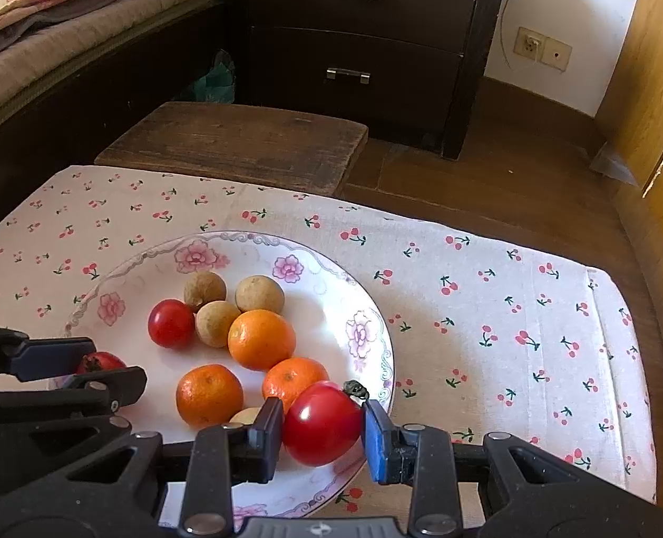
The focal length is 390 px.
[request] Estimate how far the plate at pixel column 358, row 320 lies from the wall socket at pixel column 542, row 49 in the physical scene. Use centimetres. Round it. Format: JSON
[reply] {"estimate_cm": 117}
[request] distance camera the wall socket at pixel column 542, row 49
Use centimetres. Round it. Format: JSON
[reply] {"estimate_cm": 92}
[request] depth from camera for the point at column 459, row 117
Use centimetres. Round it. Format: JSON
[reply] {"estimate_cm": 79}
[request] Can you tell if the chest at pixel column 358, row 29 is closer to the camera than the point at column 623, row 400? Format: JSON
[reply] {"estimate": false}
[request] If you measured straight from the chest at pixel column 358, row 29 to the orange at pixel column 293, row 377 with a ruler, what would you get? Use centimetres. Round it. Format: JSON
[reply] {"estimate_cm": 76}
